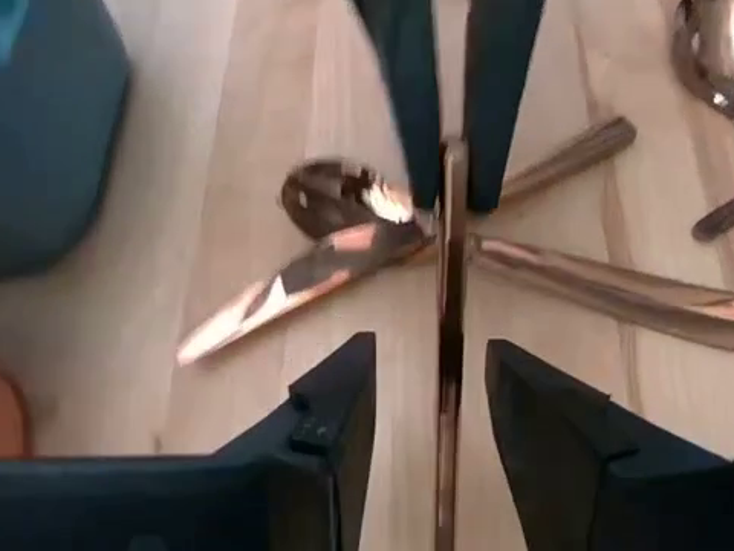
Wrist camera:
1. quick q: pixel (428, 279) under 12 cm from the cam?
no
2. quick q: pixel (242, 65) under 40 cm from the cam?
yes
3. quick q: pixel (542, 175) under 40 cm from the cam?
yes
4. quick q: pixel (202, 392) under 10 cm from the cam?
no
